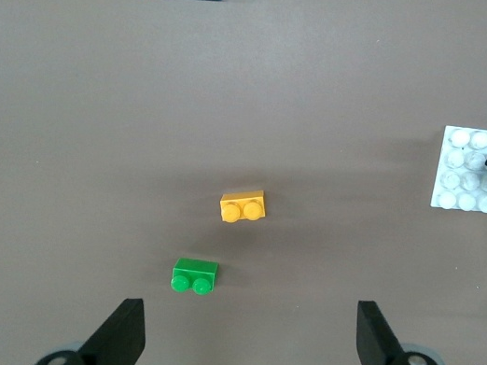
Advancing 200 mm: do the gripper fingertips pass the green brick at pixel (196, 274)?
no
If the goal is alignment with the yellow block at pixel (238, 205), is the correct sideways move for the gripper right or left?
left
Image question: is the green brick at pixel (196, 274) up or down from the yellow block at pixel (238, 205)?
down
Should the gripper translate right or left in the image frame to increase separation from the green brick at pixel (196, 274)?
right
